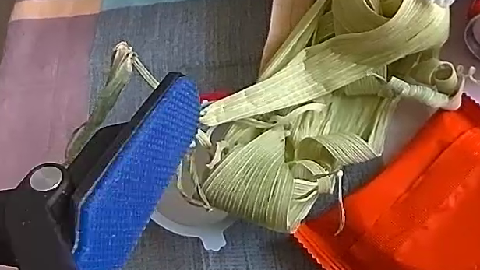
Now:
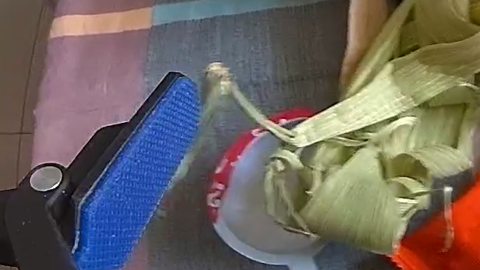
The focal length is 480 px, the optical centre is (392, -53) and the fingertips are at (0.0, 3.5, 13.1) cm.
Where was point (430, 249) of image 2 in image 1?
[331, 233]
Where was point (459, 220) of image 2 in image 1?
[359, 207]
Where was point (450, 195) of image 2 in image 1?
[343, 180]
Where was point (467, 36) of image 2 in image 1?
[375, 27]
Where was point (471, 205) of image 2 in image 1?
[375, 193]
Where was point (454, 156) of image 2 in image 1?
[361, 144]
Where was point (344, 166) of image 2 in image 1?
[245, 146]
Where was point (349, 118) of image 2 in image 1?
[259, 101]
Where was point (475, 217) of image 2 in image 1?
[377, 205]
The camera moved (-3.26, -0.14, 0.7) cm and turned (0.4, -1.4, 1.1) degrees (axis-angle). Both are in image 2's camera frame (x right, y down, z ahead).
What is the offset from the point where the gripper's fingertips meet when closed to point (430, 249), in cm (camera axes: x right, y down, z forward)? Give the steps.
Match in image 1: (331, 233)
Lens distortion: too large to triangulate
Depth ~ 16.6 cm
Right of the camera ~ 1.5 cm
Down from the camera ~ 12.2 cm
From the fingertips = (right, down, depth) - fingertips = (1.5, 12.2, 16.6) - (0.0, 3.5, 13.1) = (1.5, 8.7, 3.5) cm
Would the fingertips close on that exact spot? no
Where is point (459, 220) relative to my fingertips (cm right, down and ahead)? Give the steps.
Match in image 1: (359, 207)
Lens distortion: too large to triangulate
Depth ~ 16.8 cm
Right of the camera ~ 2.7 cm
Down from the camera ~ 10.9 cm
From the fingertips = (right, down, depth) - fingertips = (2.7, 10.9, 16.8) - (0.0, 3.5, 13.1) = (2.7, 7.4, 3.7) cm
Would the fingertips close on that exact spot? no
